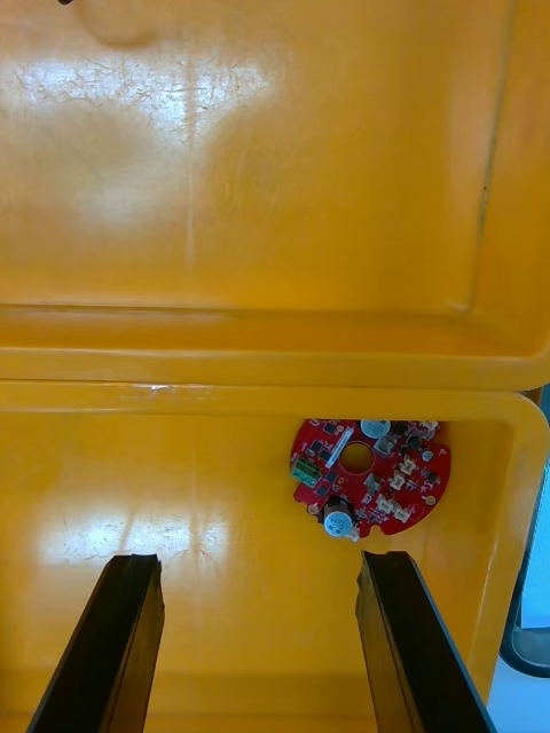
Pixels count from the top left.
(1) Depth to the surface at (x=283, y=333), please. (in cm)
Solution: That's 21.1 cm.
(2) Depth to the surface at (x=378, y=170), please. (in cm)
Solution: That's 22.7 cm.
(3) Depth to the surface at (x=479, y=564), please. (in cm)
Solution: That's 22.4 cm.
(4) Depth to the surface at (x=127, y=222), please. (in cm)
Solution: That's 23.3 cm.
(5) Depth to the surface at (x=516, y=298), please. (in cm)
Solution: That's 20.5 cm.
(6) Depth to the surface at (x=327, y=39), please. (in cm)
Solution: That's 21.0 cm.
